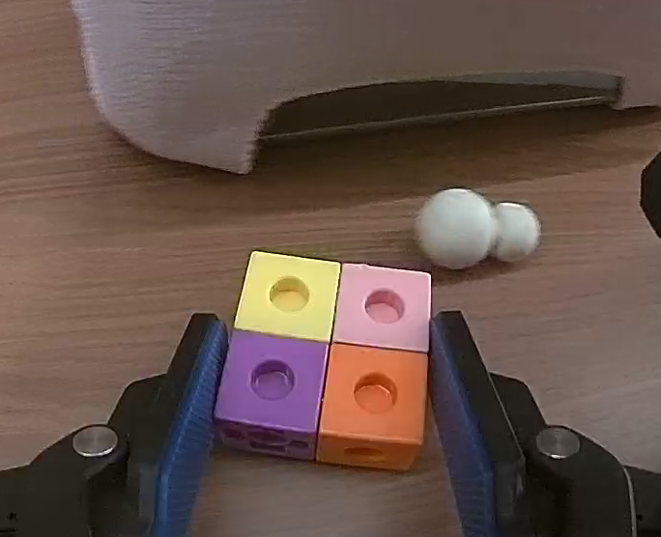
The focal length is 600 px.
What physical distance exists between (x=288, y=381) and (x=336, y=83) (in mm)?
75

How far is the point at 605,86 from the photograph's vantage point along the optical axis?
0.174 m

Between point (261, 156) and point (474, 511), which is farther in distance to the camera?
point (261, 156)

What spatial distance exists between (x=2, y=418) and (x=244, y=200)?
0.288 feet

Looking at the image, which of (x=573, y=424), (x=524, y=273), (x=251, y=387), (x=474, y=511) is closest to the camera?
(x=474, y=511)

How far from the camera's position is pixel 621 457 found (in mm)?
127

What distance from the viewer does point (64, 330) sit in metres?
0.138

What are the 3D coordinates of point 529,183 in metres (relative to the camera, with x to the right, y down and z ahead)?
(0.061, -0.025, 0.175)

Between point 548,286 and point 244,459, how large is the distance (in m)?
0.090

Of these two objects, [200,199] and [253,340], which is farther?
[200,199]

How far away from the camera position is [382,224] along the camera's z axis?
0.534ft

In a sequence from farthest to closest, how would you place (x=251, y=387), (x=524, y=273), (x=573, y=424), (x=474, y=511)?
1. (x=524, y=273)
2. (x=573, y=424)
3. (x=251, y=387)
4. (x=474, y=511)

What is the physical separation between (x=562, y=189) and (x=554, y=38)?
0.049 metres

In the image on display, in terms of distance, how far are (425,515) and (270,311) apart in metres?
0.055

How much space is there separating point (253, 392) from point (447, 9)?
0.095 m

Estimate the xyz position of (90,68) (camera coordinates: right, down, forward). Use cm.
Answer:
(-6.5, -5.2, 14.5)

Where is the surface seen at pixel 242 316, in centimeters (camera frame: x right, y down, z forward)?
(-1.7, 1.0, 11.8)

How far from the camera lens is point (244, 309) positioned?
119 millimetres

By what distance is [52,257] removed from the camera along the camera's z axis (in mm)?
150

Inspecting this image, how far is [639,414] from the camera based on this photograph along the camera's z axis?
134 mm

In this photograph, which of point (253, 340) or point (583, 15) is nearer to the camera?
point (253, 340)

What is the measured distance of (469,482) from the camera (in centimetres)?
8.4

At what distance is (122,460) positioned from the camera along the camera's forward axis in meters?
0.078
